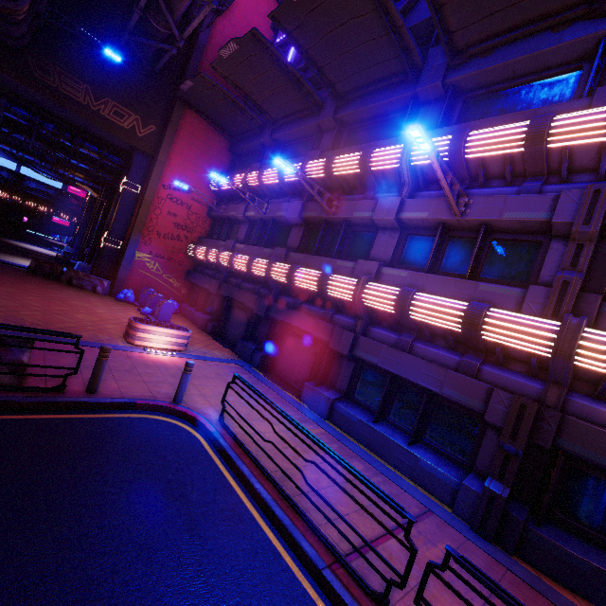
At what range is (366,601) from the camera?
12.9 ft

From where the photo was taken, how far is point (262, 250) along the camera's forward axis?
1511 centimetres

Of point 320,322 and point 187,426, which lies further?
point 320,322

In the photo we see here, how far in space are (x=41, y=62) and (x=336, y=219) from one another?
17791 mm

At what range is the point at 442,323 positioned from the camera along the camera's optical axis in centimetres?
773

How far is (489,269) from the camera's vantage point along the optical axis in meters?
8.30

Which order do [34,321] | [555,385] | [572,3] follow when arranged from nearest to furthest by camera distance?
[555,385] < [572,3] < [34,321]

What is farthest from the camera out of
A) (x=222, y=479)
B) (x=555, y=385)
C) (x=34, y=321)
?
(x=34, y=321)

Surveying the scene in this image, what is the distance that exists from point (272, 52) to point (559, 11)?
31.0 feet

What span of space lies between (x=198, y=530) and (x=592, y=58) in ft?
43.7

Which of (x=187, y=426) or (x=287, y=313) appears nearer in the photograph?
(x=187, y=426)

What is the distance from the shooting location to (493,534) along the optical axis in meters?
6.13

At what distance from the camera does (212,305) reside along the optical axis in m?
18.9

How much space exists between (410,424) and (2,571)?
8.44 meters

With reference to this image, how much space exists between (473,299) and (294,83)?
39.3ft

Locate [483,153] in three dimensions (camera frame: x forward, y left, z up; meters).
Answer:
(8.08, -4.81, 3.98)

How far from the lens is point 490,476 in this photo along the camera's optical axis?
650cm

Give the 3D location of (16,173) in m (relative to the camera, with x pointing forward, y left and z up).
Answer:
(41.75, 39.47, 17.81)

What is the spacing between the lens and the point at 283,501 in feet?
17.5

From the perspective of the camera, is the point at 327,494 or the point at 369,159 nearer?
the point at 327,494

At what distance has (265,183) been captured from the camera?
15930mm

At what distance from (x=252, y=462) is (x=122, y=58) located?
23.3 meters

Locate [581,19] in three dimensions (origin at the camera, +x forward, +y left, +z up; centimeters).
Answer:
(749, -689, 701)
